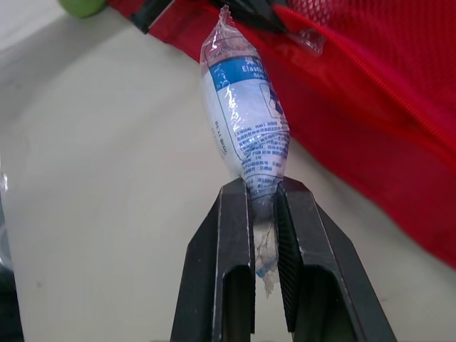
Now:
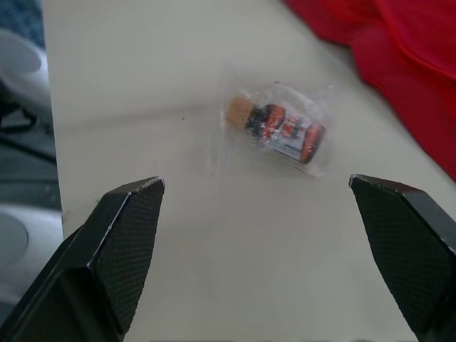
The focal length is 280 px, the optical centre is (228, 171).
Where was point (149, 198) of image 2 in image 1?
on the gripper
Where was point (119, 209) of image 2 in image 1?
on the gripper
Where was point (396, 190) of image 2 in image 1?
on the gripper
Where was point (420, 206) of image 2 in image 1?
on the gripper
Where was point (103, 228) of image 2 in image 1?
on the gripper
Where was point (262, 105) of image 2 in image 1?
out of view
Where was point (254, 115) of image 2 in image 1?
out of view
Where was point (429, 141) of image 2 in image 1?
out of view
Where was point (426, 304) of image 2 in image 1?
on the gripper
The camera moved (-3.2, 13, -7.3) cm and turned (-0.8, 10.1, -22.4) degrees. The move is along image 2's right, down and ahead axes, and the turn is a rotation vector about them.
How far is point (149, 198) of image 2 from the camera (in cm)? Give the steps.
Match in image 1: it moves with the camera, so can't triangulate
Depth ~ 8.6 cm
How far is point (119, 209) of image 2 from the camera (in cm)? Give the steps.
Match in image 1: it moves with the camera, so can't triangulate
Depth ~ 6.8 cm
